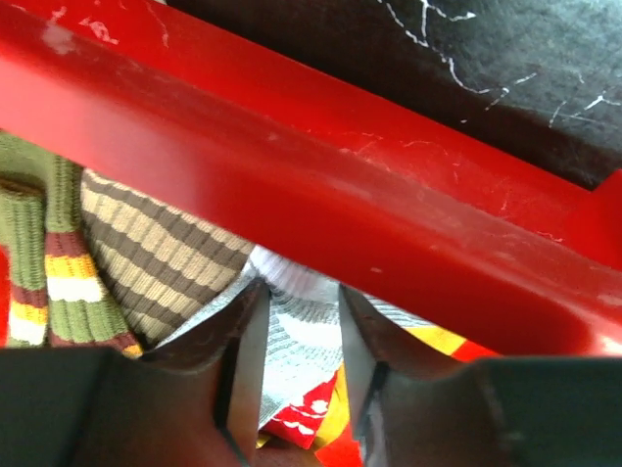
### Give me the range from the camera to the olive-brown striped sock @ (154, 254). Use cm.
The camera sees the olive-brown striped sock @ (154, 254) at a depth of 14.5 centimetres.

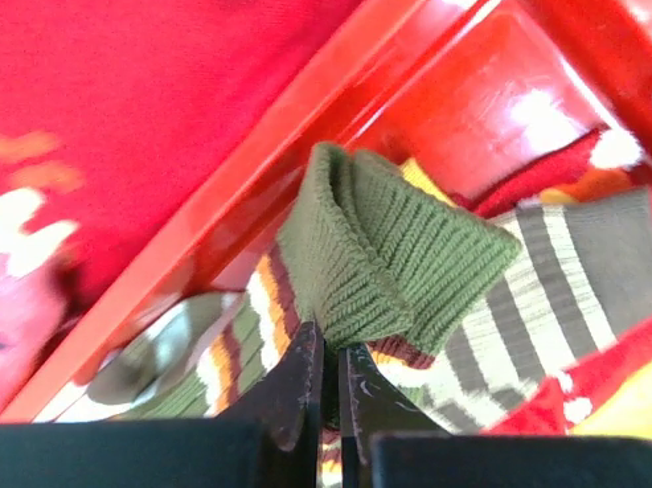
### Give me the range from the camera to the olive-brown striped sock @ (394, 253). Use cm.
The camera sees the olive-brown striped sock @ (394, 253) at a depth of 14.0 centimetres.

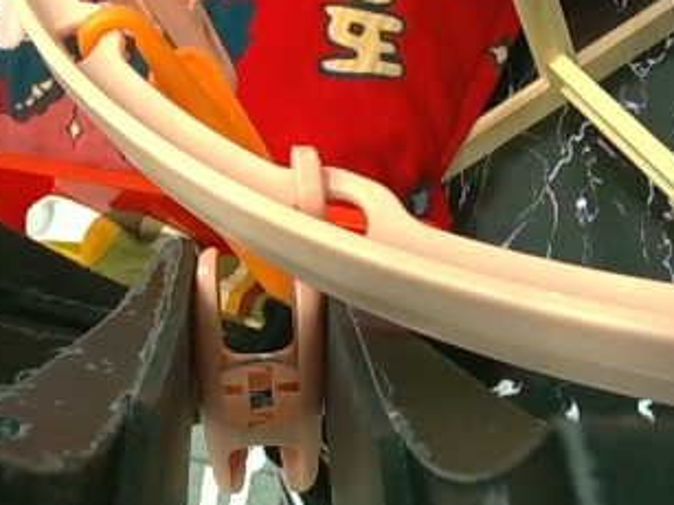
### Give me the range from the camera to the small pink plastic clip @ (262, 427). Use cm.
The camera sees the small pink plastic clip @ (262, 427) at a depth of 12.5 centimetres.

